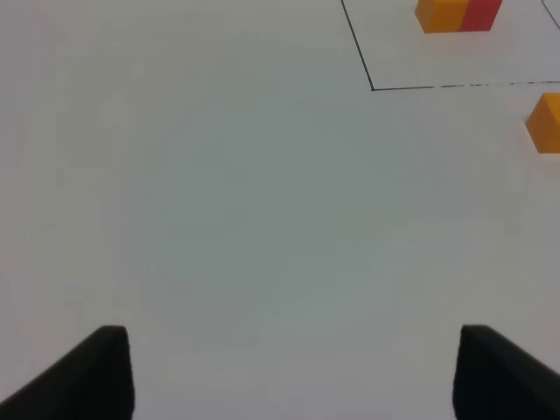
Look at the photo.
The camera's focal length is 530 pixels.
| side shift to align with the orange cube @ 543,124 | 231 millimeters to the right |
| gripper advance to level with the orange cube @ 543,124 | 370 millimeters |
